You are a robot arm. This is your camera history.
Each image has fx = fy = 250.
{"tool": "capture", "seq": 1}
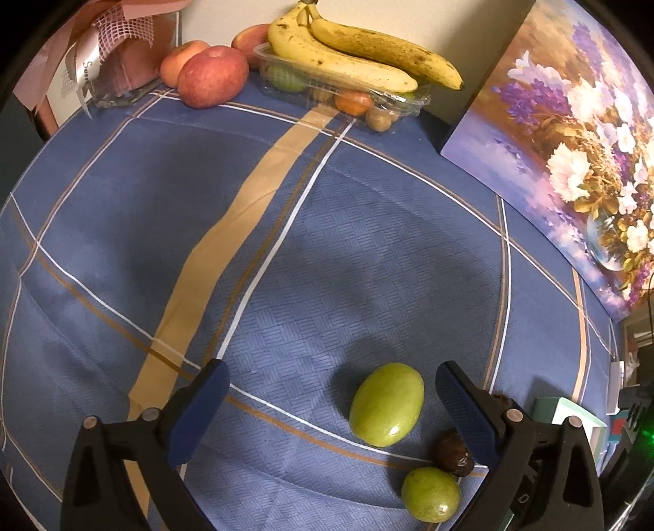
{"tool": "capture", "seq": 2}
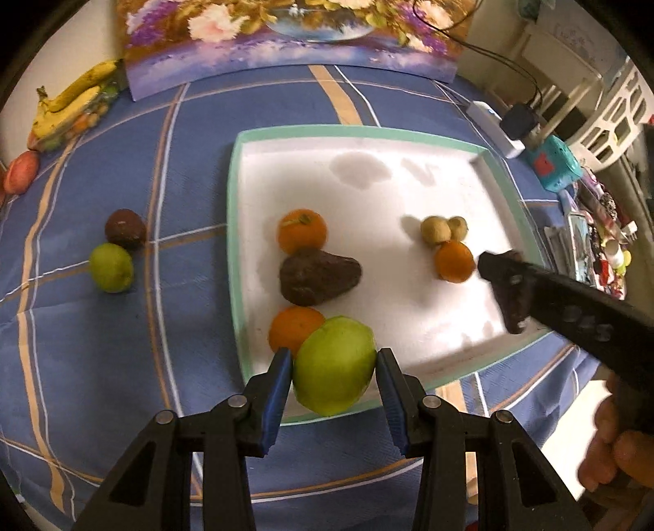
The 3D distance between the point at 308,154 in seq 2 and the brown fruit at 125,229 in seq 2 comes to 17.9 centimeters.
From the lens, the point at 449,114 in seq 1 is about 26.2 centimeters away.
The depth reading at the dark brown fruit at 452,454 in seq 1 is 12.1 centimeters.
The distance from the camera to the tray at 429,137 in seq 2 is 22.0 centimeters.
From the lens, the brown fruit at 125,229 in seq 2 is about 14.8 centimeters away.
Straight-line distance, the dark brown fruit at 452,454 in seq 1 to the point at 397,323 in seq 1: 9.9 centimeters.
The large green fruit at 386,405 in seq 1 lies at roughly 11.5 centimeters from the camera.
